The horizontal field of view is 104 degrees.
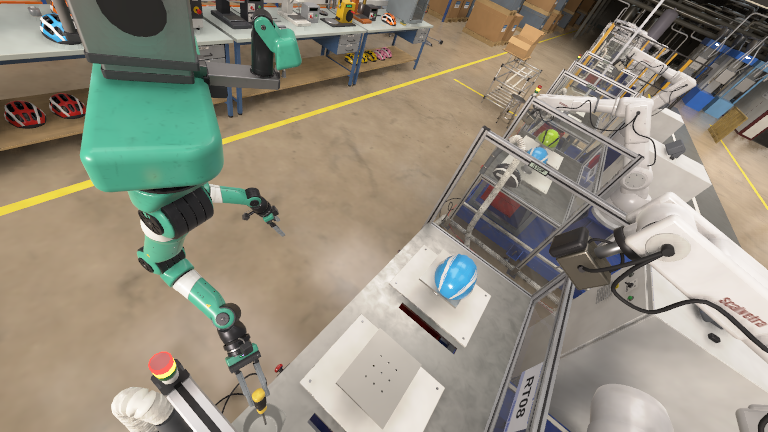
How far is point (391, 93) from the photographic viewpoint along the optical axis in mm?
5144

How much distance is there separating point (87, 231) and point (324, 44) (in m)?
3.496

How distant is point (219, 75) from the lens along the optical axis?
0.608 meters

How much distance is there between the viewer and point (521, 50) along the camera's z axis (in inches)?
220.22

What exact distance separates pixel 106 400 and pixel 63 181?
1752mm

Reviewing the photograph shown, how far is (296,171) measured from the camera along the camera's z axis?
10.298 ft

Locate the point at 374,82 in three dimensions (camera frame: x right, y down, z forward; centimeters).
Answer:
(-16.6, -233.4, 524.1)

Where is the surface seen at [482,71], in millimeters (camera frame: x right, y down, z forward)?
(2527, -3707, 7691)

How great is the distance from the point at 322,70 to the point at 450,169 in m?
2.424

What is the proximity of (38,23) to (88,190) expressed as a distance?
119.2 cm

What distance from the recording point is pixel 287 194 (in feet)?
9.468

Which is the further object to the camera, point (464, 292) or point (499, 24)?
point (499, 24)

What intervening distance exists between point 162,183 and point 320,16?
14.803 ft

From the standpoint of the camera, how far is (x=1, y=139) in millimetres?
2155

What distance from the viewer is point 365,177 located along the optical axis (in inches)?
134.25

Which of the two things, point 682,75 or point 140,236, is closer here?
point 140,236

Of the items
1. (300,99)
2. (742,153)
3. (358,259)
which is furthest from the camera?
(742,153)

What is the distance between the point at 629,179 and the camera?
265.9 centimetres

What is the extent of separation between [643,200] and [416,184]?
216.8 centimetres

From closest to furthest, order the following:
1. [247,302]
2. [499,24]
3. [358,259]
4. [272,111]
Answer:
[247,302], [358,259], [272,111], [499,24]

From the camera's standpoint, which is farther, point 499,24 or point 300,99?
point 499,24

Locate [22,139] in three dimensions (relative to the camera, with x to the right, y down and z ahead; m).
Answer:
(-2.659, -0.563, 2.206)

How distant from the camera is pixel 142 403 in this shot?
658 millimetres
